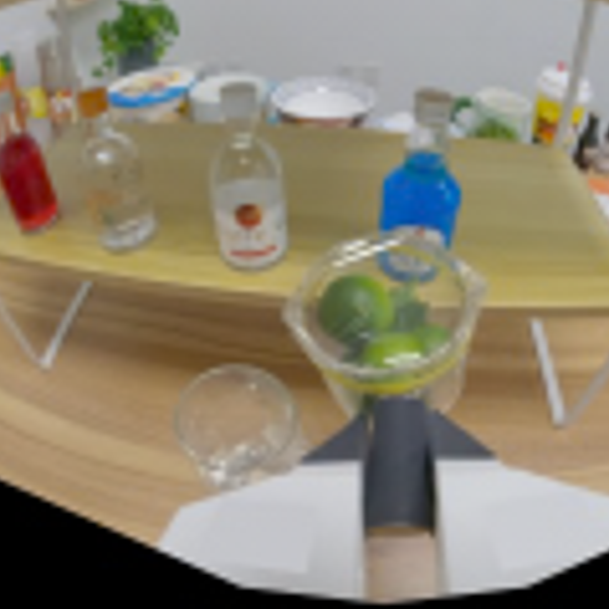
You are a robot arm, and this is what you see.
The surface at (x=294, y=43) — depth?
Roughly 177.0 cm from the viewpoint.
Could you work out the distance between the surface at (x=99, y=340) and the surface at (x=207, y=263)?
Close to 23.1 cm.
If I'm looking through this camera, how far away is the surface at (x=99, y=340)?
Approximately 41.7 cm.
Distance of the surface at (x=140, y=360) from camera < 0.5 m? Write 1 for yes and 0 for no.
1
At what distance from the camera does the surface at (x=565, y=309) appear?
21.7 cm.
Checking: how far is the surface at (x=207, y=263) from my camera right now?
About 25.3 cm from the camera.
